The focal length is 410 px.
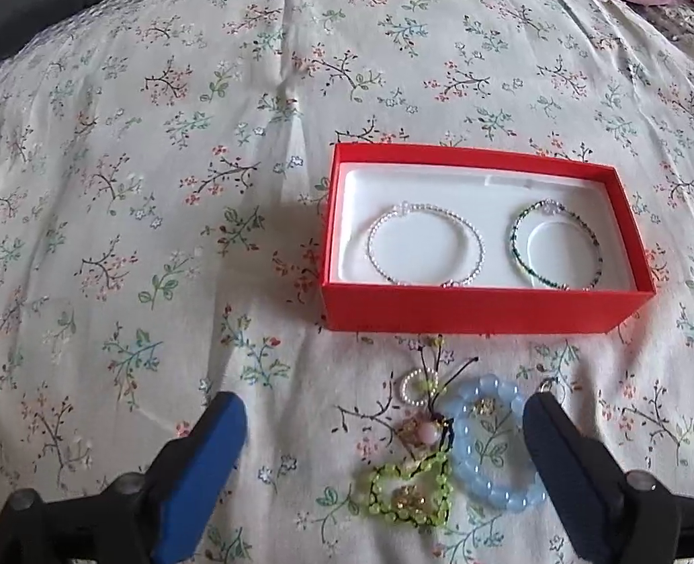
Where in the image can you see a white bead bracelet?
(424, 249)

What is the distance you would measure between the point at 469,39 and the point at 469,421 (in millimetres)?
338

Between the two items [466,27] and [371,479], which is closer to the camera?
[371,479]

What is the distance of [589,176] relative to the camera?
228mm

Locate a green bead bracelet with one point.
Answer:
(553,247)

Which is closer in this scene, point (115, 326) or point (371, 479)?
point (371, 479)

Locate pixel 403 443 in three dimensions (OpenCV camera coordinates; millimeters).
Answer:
(29, 85, 204)

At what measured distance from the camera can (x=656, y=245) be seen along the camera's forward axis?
251mm

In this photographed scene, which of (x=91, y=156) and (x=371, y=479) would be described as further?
(x=91, y=156)

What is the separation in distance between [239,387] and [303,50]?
286mm

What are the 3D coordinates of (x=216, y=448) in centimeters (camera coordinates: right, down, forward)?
(-3.4, 4.2, 9.6)

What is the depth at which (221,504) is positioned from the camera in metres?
0.189

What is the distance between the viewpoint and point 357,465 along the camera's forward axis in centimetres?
20.0

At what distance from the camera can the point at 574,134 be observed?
0.976 feet

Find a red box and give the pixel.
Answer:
[469, 314]

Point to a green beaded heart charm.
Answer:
[410, 492]

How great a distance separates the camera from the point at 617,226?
0.216m

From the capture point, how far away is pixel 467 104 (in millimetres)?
312

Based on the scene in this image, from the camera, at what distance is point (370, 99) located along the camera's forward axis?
0.318m

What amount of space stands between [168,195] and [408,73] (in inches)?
8.73

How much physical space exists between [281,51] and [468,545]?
399mm

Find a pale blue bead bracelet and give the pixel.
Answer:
(488, 451)

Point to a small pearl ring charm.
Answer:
(416, 388)
